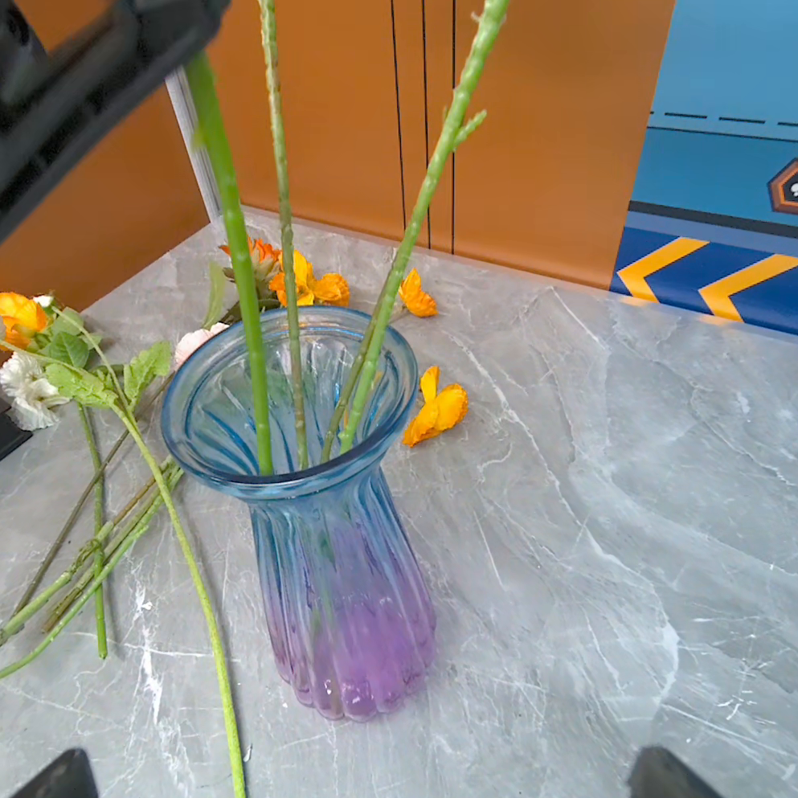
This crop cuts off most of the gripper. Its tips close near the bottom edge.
<question>How far must the arm move sideways so the gripper is aligned with the blue vase at (345, 596) (m)? Format: JSON Count right as positive.</question>
<answer>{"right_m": -0.005}</answer>
<question>How far must the end effector move forward until its tips are level with the blue vase at (345, 596) (m)? Format: JSON</question>
<answer>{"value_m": 0.144}</answer>
